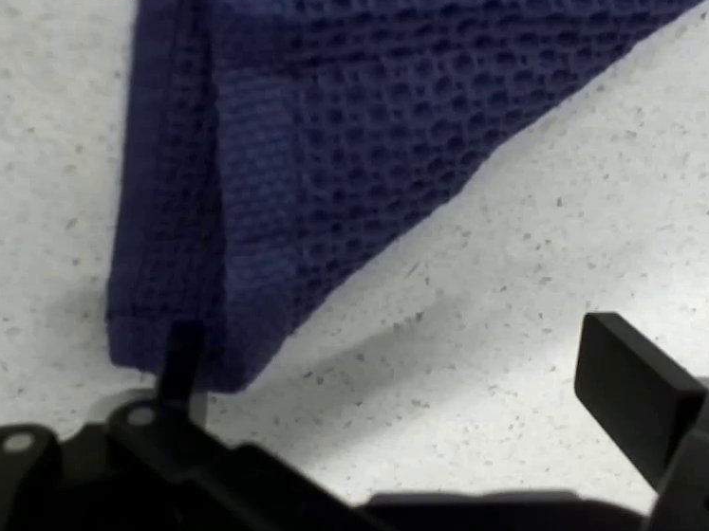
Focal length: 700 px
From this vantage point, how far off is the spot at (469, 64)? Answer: 14cm.
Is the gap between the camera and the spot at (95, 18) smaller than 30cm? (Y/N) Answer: Y.
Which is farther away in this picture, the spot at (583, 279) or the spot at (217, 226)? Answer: The spot at (583, 279).
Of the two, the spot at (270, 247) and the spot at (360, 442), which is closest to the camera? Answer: The spot at (270, 247).
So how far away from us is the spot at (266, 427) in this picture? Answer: 20cm.
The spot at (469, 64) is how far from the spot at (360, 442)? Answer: 12cm.
